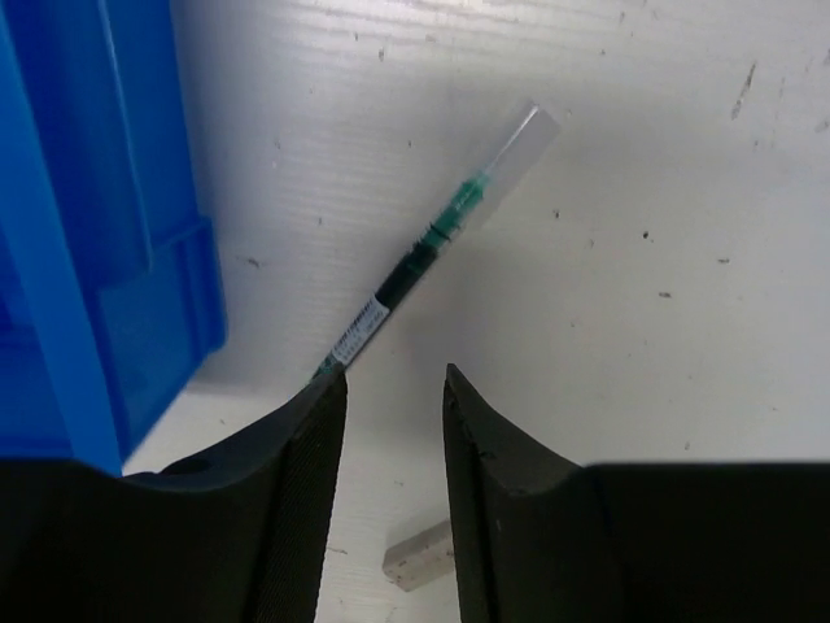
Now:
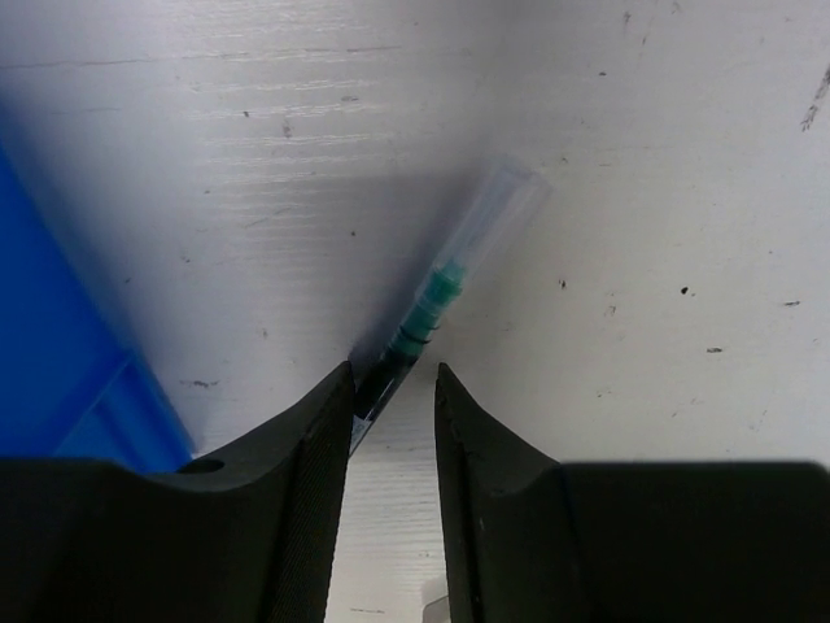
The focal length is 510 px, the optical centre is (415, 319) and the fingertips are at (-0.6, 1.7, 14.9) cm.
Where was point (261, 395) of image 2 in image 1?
[301, 280]
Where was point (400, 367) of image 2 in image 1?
[425, 258]
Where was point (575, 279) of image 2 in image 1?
[566, 211]
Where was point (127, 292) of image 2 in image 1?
[221, 167]
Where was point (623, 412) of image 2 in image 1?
[589, 346]
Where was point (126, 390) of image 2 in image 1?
[196, 253]
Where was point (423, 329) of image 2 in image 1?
[450, 226]
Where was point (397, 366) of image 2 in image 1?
[423, 258]
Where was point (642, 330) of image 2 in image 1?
[611, 267]
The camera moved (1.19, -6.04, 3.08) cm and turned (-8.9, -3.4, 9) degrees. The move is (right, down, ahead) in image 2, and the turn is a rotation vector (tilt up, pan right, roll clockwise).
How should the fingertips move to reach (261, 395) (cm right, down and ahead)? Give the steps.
Same point in image 1: (301, 280)
Lens distortion: small
Corrected for the turn = (301, 280) rotated by (8.9, 3.4, -9) degrees = (319, 216)
Disparity in y = 216 − 395 = -179 px
Pixels from centre = 216 − 319 = -103 px
Depth = (focal length × move down − pixels from centre × move ahead) ÷ disparity = (510 × (-6.04) − (-103) × 3.08) ÷ (-179) = (-3080.4 − (-317.24)) ÷ (-179) = -2763.16 ÷ (-179) = 15.4 cm
Right of the camera = (x − centre x) × depth ÷ focal length = (261 − 415) × 15.4 ÷ 510 = -4.7 cm
Down from the camera = (y − centre y) × depth ÷ focal length = (395 − 319) × 15.4 ÷ 510 = 2.3 cm
From the fingertips = (right, down, depth) − fingertips = (-4.7, 2.3, 15.4) − (-0.6, 1.7, 14.9) = (-4.1, 0.6, 0.5) cm
Between the fingers? maybe
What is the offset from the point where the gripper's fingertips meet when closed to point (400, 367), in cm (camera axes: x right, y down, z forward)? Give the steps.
Same point in image 1: (425, 258)
Lens distortion: small
Corrected for the turn = (425, 258) rotated by (8.9, 3.4, -9) degrees = (440, 172)
Disparity in y = 172 − 367 = -195 px
Pixels from centre = 172 − 319 = -147 px
Depth = (focal length × move down − pixels from centre × move ahead) ÷ disparity = (510 × (-6.04) − (-147) × 3.08) ÷ (-195) = (-3080.4 − (-452.76)) ÷ (-195) = -2627.64 ÷ (-195) = 13.5 cm
Right of the camera = (x − centre x) × depth ÷ focal length = (400 − 415) × 13.5 ÷ 510 = -0.4 cm
Down from the camera = (y − centre y) × depth ÷ focal length = (367 − 319) × 13.5 ÷ 510 = 1.3 cm
From the fingertips = (right, down, depth) − fingertips = (-0.4, 1.3, 13.5) − (-0.6, 1.7, 14.9) = (0.2, -0.4, -1.4) cm
Between the fingers? maybe
